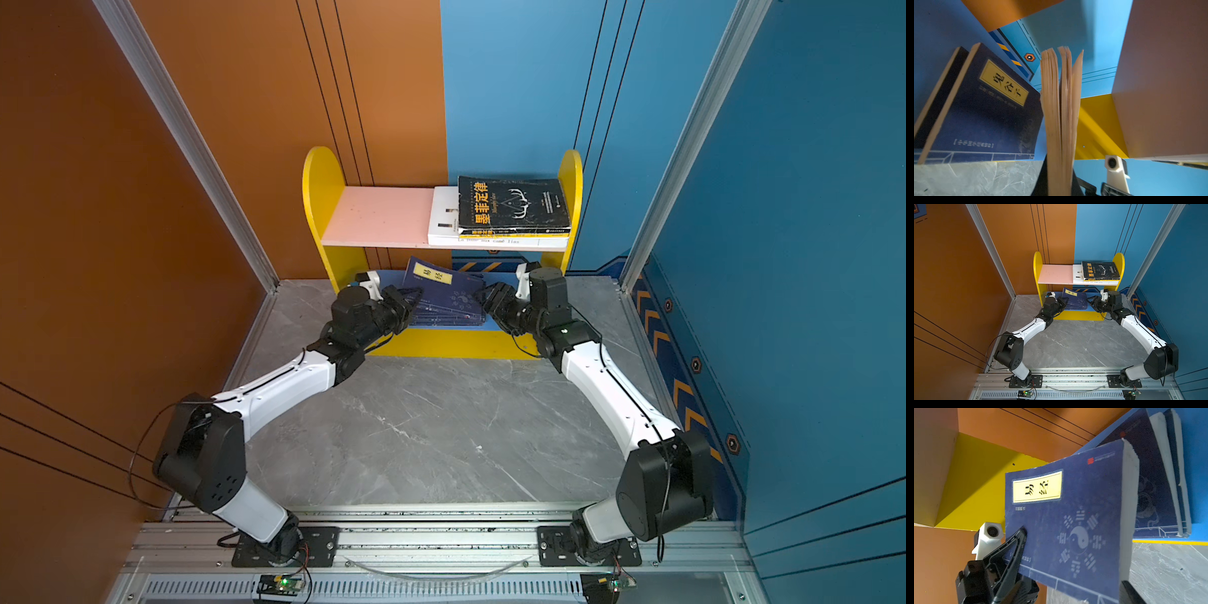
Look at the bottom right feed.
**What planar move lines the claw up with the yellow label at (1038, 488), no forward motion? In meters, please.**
left by 0.04 and up by 0.01

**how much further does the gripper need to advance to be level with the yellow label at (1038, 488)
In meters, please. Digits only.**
0.13

